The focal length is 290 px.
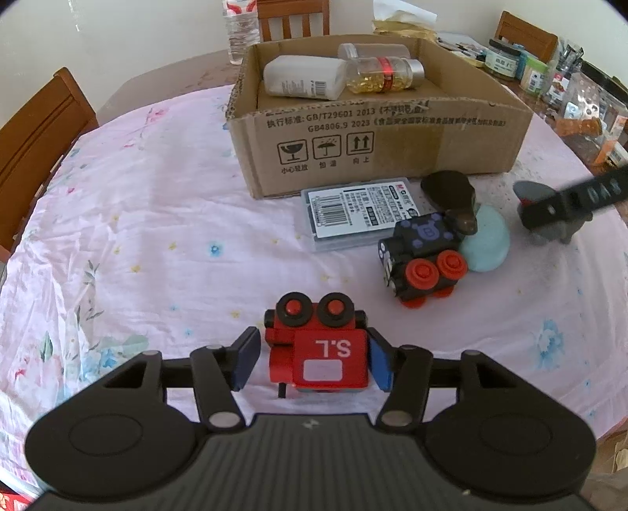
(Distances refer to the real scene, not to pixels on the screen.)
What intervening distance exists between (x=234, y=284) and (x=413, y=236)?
0.384 ft

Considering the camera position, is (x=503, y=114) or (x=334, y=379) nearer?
(x=334, y=379)

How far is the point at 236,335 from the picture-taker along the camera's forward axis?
169 mm

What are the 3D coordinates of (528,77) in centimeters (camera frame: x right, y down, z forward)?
(42.8, -36.6, 36.1)

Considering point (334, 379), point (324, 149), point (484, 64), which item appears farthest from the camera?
point (484, 64)

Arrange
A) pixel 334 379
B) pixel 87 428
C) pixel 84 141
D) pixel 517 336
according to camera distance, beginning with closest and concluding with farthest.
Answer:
1. pixel 87 428
2. pixel 334 379
3. pixel 517 336
4. pixel 84 141

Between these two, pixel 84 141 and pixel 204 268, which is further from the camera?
pixel 84 141

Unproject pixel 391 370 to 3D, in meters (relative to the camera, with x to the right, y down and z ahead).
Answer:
(0.030, 0.039, 0.099)

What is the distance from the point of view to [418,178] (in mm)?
230

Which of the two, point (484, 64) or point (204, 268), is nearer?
point (204, 268)

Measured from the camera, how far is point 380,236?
19.7cm

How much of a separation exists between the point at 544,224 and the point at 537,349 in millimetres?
84

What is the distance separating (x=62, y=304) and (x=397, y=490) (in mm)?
265

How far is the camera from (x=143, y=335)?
168 mm

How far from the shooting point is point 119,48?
0.82 m

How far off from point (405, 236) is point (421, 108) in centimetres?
9.3

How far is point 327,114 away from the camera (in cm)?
17.0

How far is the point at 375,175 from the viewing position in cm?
22.0

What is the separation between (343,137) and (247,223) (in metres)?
0.09

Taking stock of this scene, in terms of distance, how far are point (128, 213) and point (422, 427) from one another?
273 millimetres

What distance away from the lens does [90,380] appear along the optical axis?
5.76 inches

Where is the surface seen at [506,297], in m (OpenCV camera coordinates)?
(0.135, 0.023, 0.169)

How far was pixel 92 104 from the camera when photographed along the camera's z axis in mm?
994
